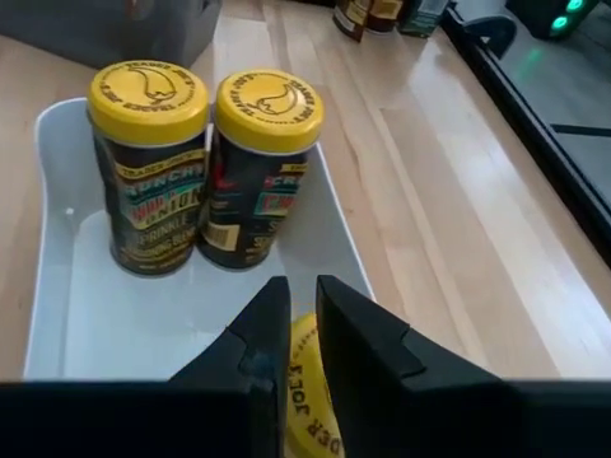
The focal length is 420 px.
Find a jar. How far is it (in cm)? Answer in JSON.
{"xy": [148, 97], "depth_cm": 16.6}
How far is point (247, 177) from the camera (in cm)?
19.1
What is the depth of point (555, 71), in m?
2.55
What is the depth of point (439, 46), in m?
0.50
